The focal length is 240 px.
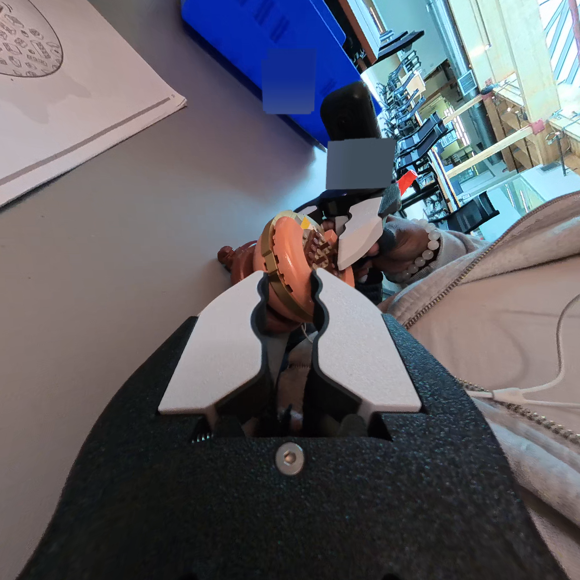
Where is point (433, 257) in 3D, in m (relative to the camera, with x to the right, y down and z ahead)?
(0.150, -0.034, 0.255)

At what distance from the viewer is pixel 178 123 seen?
0.21 m

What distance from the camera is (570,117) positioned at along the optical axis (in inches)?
172.49

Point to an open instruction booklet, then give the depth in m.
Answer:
[78,110], 0.154 m

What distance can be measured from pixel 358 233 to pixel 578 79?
23.898 ft

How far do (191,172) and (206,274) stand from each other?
0.09m

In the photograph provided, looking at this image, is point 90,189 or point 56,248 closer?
point 56,248

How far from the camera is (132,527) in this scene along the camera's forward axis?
0.04 metres

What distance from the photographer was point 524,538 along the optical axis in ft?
0.14

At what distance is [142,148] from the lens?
0.586 ft

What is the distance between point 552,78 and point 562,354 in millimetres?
7136

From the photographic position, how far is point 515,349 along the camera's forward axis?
15.0cm

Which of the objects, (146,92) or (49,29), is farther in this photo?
(146,92)

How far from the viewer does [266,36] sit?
11.03 inches

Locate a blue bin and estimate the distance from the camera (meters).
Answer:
[251, 37], 0.280 meters

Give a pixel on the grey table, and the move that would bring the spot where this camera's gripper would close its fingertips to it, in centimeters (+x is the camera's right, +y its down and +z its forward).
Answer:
[125,251], offset (-9.8, -1.4, 0.1)

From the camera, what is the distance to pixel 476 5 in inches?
167.67

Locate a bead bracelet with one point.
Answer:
[428,255]

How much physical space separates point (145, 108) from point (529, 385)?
32.7 cm

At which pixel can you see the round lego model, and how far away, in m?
(287,251), 0.137 m

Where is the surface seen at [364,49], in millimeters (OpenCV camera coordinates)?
(403, -1294, 1312)

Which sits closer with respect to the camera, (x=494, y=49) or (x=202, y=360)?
(x=202, y=360)
